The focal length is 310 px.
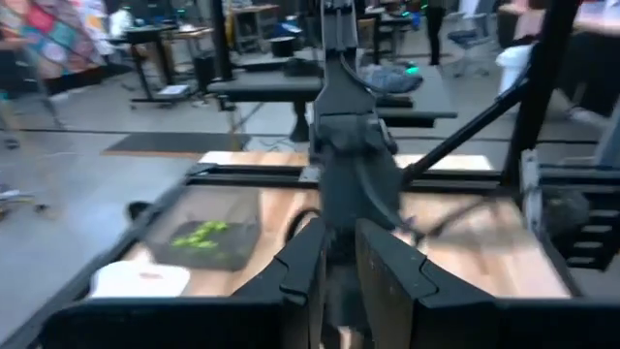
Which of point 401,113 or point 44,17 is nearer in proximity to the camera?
point 401,113

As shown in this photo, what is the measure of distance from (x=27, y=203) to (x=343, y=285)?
10.017 feet

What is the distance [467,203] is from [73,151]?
371.8cm

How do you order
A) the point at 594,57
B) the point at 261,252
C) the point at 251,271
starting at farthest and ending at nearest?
the point at 594,57
the point at 261,252
the point at 251,271

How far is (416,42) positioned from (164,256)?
16.628 ft

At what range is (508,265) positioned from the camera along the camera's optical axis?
49.0 centimetres

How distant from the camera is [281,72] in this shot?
44.00 inches

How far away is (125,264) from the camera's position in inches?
17.33

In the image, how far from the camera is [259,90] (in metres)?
1.023

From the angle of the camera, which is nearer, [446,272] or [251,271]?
[446,272]

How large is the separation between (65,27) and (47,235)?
4.318 m

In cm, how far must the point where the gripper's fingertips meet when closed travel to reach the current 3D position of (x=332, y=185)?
11.6

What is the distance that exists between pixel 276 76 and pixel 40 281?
1741mm

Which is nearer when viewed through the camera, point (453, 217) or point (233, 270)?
point (233, 270)

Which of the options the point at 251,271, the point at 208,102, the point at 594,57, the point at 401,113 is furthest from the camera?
the point at 208,102

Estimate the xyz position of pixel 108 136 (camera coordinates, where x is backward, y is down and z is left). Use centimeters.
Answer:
(-342.9, -45.3, 225.7)

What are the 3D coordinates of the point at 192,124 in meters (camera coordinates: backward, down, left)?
(-3.549, -0.598, 1.366)

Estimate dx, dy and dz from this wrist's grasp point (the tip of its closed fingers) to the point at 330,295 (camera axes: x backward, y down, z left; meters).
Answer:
(-0.155, 0.081, -0.005)

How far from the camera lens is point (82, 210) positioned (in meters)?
2.234

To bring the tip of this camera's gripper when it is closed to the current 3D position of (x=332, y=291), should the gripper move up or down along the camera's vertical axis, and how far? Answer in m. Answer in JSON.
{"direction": "down", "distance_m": 0.077}

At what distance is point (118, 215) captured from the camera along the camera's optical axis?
7.076 ft

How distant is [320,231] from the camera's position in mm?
93

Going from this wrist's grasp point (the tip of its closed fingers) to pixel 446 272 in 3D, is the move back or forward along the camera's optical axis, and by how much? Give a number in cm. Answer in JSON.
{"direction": "back", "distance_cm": 4.2}

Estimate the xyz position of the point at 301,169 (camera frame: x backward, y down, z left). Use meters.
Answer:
(-0.767, -0.020, 0.027)

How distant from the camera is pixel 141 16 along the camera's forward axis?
12.371 ft

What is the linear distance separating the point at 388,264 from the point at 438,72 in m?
1.375

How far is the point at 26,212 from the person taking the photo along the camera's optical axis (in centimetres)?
226.9
